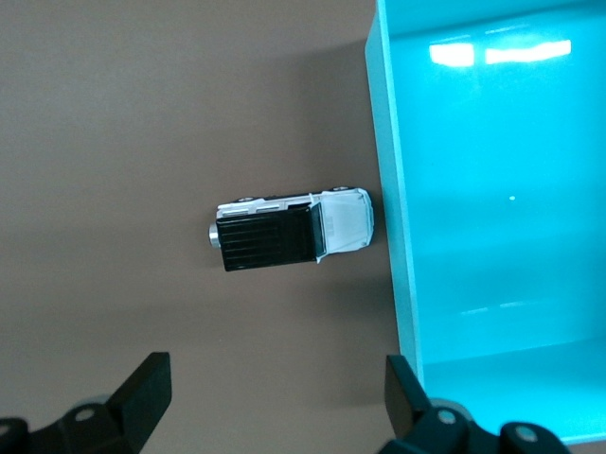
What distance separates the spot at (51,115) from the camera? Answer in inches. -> 11.7 inches
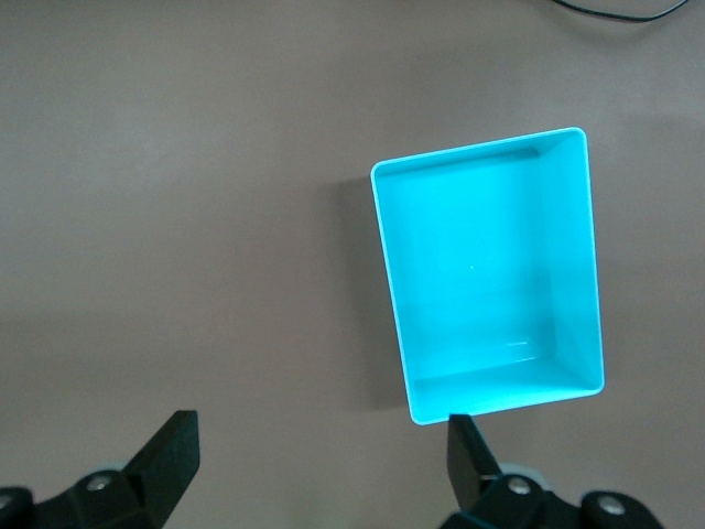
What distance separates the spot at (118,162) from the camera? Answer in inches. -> 22.1 inches
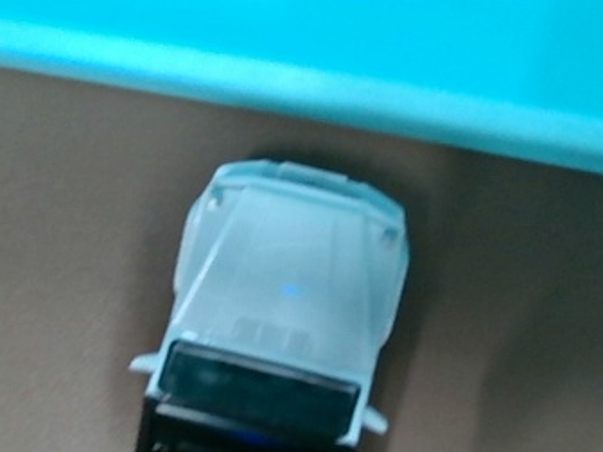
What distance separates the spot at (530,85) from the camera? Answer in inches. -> 6.9 inches
